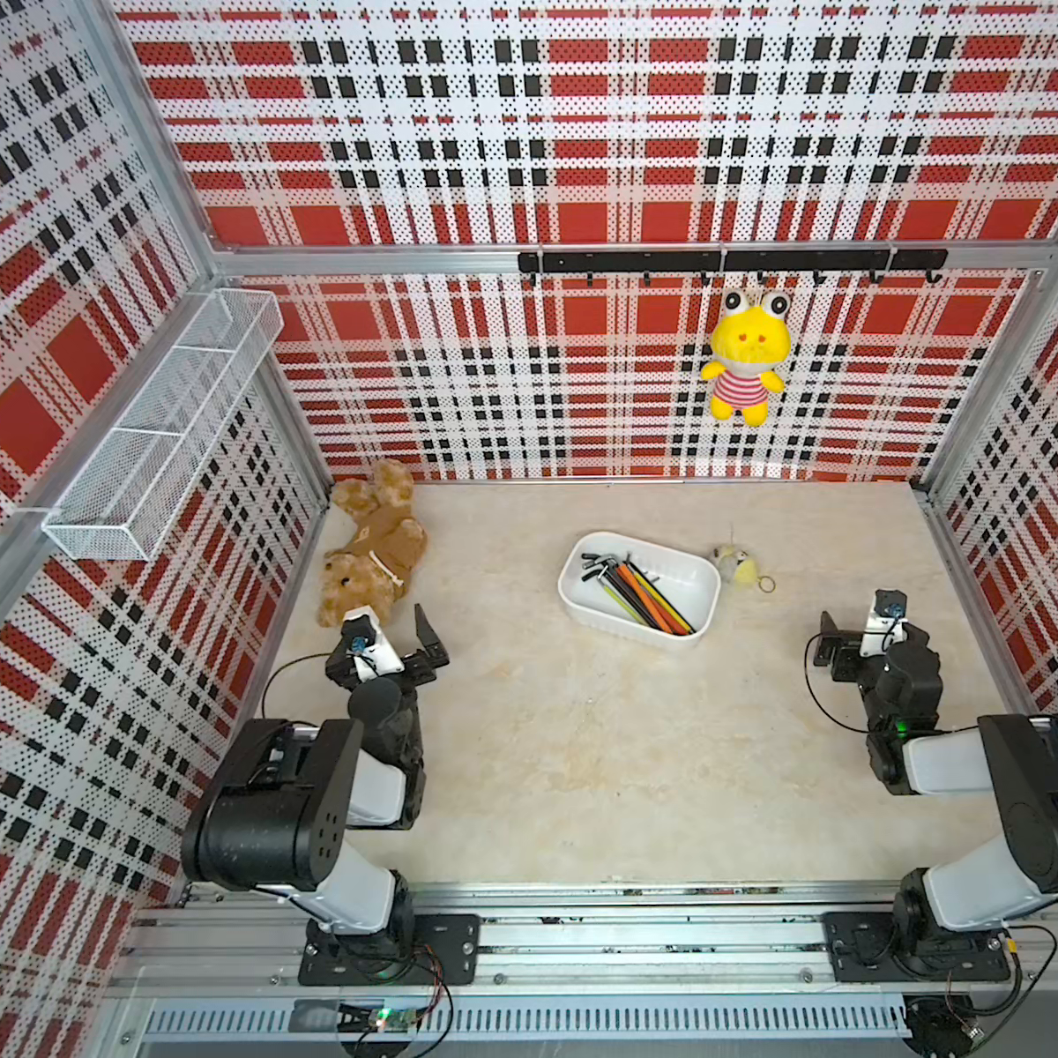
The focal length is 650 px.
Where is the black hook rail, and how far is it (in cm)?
(704, 262), 90.5 cm
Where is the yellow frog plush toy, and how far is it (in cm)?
(749, 338), 93.0 cm
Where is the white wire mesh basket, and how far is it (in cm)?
(119, 508), 69.5 cm
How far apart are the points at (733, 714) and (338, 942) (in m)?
0.565
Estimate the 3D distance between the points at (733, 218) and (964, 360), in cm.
47.8
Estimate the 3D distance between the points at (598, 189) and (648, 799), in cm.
81.9
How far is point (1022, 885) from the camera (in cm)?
50.4
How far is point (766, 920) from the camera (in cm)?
78.6
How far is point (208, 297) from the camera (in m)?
0.883
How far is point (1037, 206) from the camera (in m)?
0.881
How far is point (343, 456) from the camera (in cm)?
124.6
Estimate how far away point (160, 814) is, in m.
0.827
